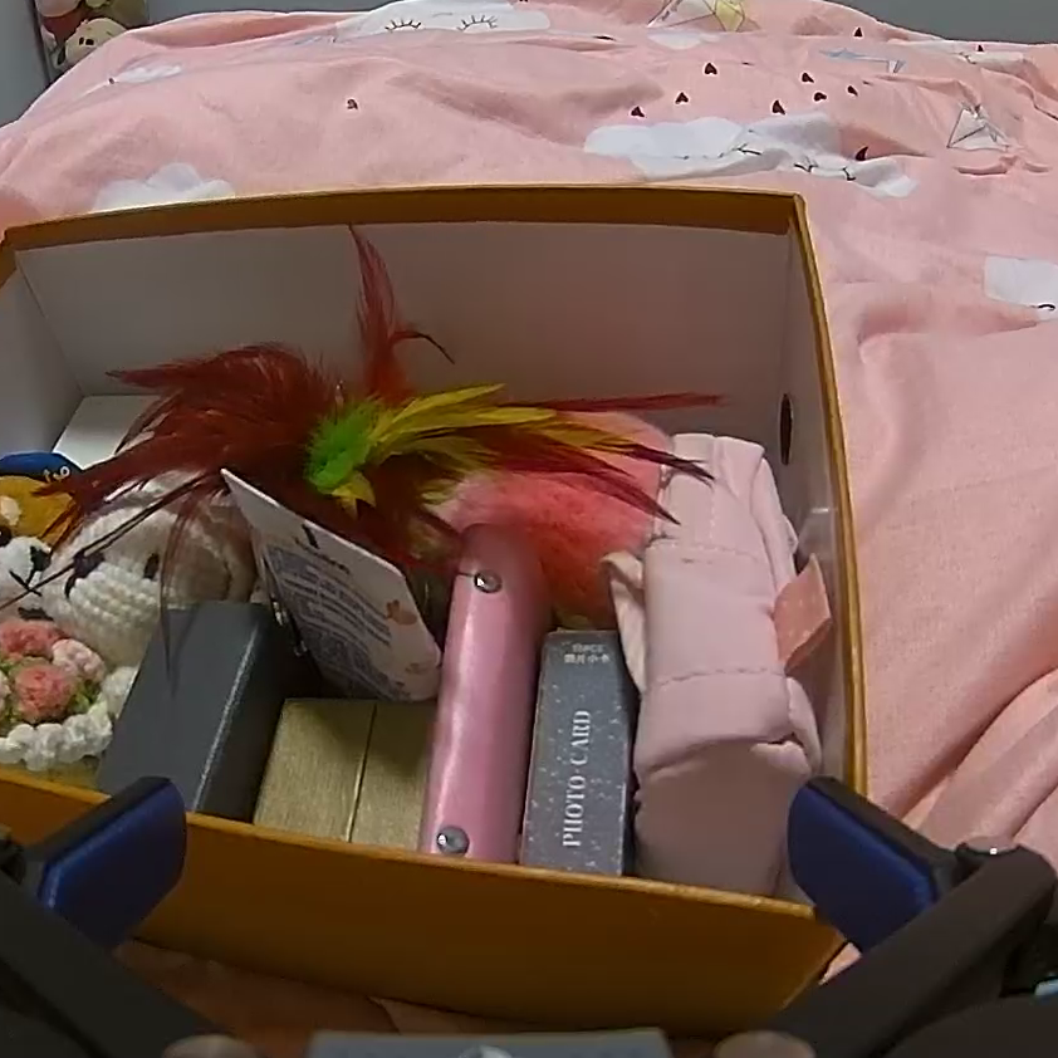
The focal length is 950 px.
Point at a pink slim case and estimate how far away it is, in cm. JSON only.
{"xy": [475, 793], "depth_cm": 19.8}
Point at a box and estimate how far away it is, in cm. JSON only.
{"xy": [544, 288], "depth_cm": 29.9}
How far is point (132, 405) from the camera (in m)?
0.361
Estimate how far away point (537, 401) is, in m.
0.335
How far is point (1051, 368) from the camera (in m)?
0.302
